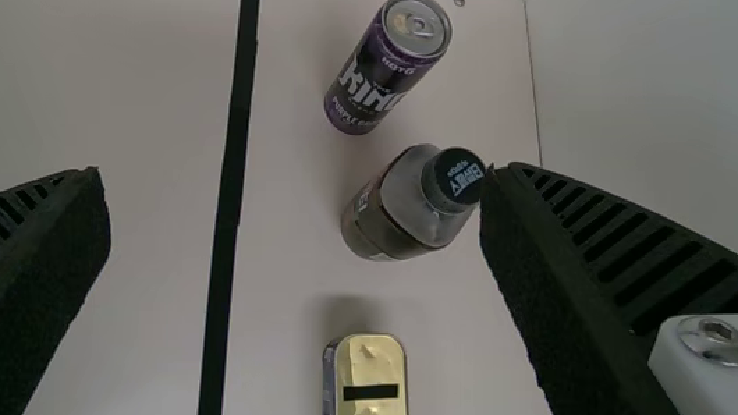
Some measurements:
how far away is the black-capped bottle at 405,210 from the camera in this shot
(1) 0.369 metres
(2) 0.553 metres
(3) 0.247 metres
(1) 0.369 metres
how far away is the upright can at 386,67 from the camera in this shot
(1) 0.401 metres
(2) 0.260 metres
(1) 0.401 metres
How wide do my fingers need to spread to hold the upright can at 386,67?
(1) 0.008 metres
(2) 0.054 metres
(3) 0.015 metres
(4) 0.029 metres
(2) 0.054 metres
